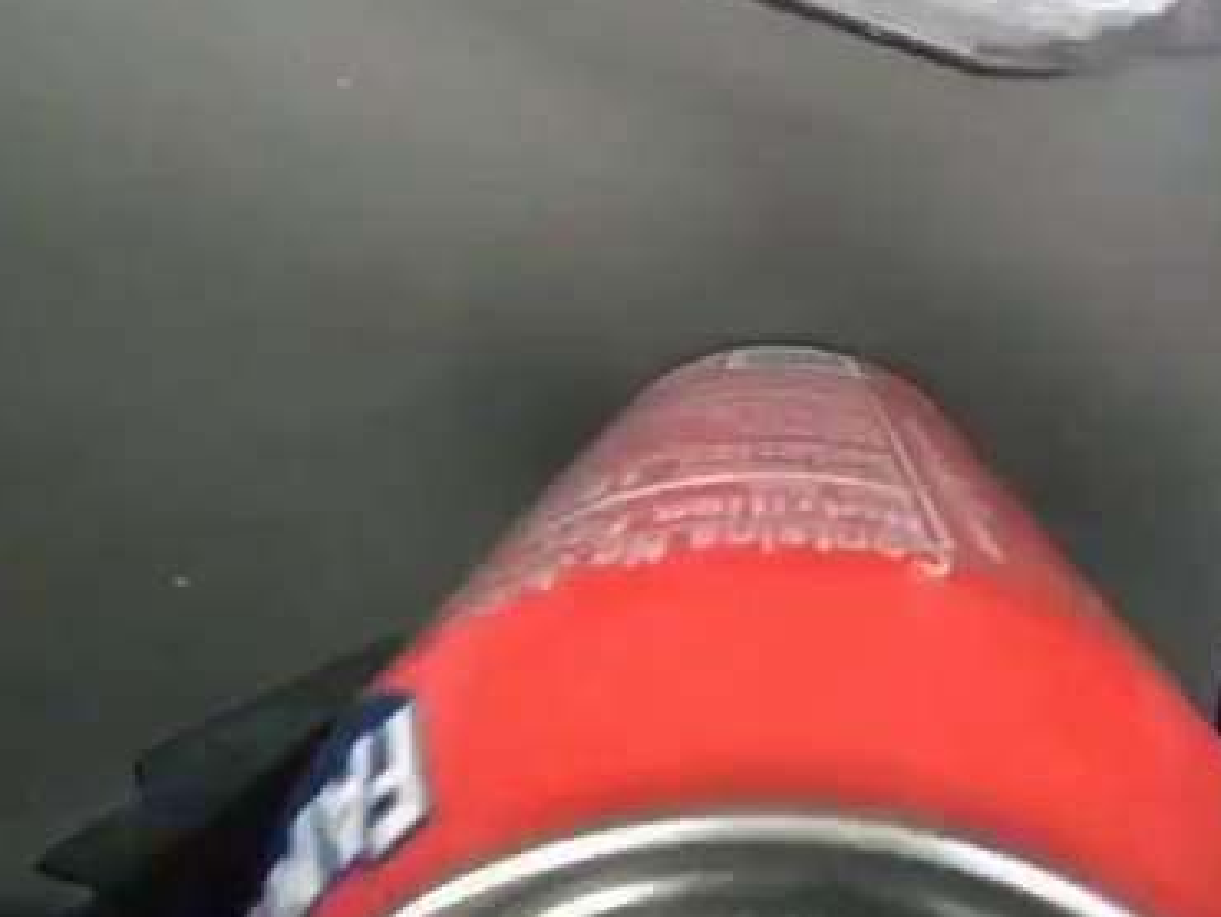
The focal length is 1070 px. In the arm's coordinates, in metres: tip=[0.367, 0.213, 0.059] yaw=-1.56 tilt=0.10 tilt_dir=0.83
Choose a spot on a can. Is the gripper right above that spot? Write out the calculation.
Can: at (783, 638)
Spot straight below the gripper: (835, 489)
Error right in the image ≈ -0.005 m
Error up in the image ≈ 0.024 m, after correcting for the viewing angle (in raw pixels, the point is below the landing spot)
Image right, in the arm's axes = (cos(yaw), sin(yaw)) = (cos(-1.56), sin(-1.56)) = (0.011, -1.000)
Image up, in the arm's axes = (-sin(yaw), cos(yaw)) = (1.000, 0.011)
Move = error right × image right + error up × image up = -0.005 × (0.011, -1.000) + 0.024 × (1.000, 0.011) = (0.024, 0.005) m
Goal = tip + move = (0.367, 0.213) + (0.024, 0.005) = (0.391, 0.218) m
Length of the move = √(0.024² + 0.005²) = 0.025 m
Lined up (within 0.02 m)? 0.025 ≥ 0.02, so no
